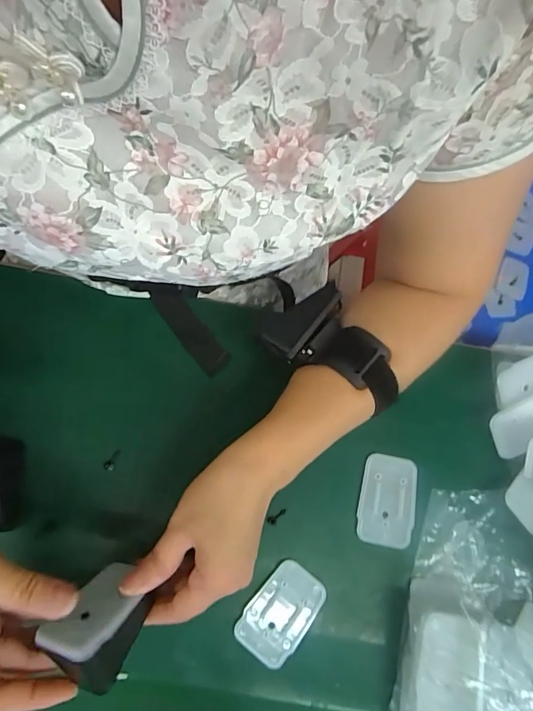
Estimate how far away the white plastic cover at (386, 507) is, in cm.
33.4
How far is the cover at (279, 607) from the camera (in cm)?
31.3
